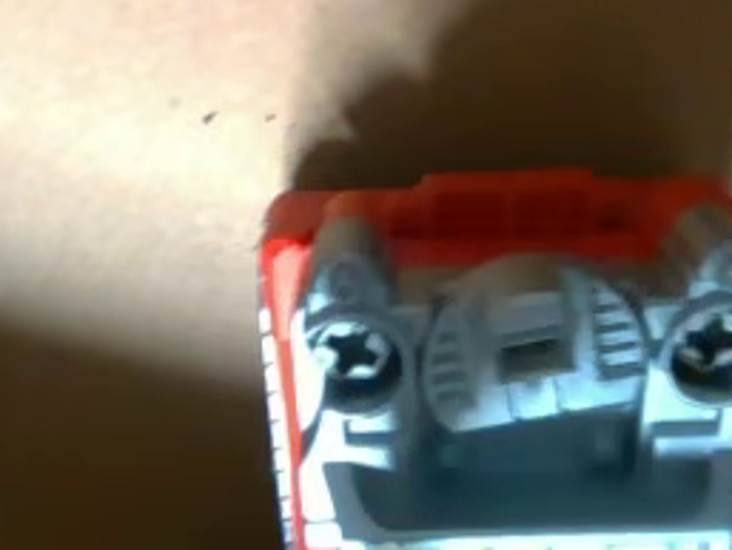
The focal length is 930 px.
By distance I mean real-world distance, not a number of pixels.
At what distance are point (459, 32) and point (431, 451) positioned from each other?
6.9 cm

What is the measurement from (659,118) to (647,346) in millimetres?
57

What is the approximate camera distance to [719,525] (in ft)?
0.362

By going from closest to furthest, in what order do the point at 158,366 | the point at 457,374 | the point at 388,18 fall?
the point at 457,374
the point at 388,18
the point at 158,366

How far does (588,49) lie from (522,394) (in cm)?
6.6

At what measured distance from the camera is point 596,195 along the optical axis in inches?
4.89

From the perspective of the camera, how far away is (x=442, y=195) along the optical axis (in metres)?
0.125

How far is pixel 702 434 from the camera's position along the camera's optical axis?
0.367 feet

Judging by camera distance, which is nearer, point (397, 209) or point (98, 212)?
point (397, 209)

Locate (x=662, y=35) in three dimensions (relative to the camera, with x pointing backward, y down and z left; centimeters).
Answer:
(-14.8, -3.7, -4.6)

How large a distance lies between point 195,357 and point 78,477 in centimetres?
3.8

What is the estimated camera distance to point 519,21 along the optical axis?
0.483ft

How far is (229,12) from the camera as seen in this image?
0.148m

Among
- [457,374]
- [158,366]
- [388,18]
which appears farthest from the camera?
[158,366]

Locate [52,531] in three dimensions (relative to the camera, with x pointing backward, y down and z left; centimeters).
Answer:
(-18.7, 5.3, 6.5)

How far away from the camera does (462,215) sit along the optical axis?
125 mm

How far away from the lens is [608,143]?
0.506 ft

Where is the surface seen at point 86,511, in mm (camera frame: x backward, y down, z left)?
(-185, 48, 57)

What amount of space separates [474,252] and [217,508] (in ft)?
0.302

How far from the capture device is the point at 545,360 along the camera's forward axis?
0.356 feet

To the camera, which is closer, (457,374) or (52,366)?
(457,374)

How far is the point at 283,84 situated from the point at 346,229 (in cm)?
4.4

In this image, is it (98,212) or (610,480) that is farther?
(98,212)
